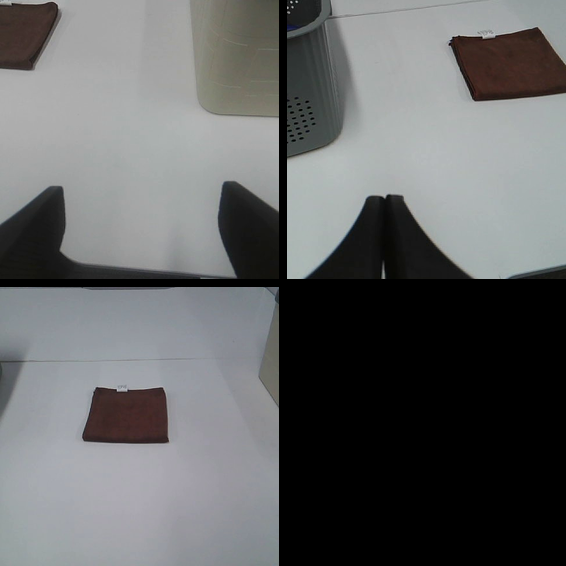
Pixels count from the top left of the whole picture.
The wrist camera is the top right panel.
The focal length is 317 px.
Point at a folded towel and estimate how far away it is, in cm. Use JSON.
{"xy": [514, 64], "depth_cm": 54.1}
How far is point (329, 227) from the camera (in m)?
0.379
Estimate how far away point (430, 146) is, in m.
0.452
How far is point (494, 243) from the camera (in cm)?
35.8
